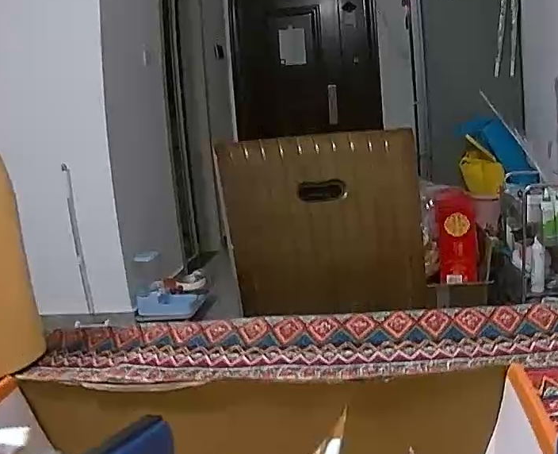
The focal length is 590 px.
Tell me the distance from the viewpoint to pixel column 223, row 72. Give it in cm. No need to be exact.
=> About 464 cm.
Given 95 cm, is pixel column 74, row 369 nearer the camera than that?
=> Yes.
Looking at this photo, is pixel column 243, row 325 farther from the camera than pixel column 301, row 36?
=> No.
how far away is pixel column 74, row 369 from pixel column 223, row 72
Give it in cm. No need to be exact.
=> About 432 cm.
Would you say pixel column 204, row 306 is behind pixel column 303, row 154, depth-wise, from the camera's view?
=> Yes.
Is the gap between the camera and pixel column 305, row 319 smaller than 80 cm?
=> Yes.
